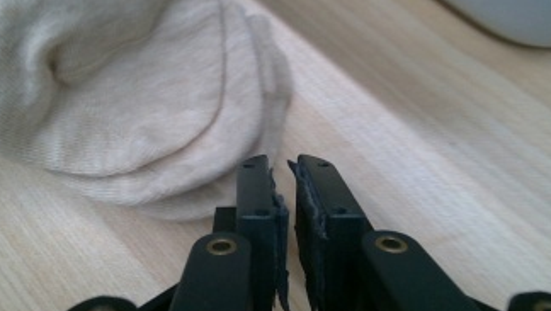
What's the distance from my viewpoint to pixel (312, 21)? 13.8 centimetres from the camera.
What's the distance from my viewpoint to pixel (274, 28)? 13.7 centimetres from the camera.
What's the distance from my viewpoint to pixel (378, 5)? 14.1 centimetres from the camera.
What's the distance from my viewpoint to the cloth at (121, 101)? 10.5 centimetres from the camera.
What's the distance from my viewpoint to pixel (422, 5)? 14.1 centimetres from the camera.
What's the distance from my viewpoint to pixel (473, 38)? 13.7 centimetres from the camera.
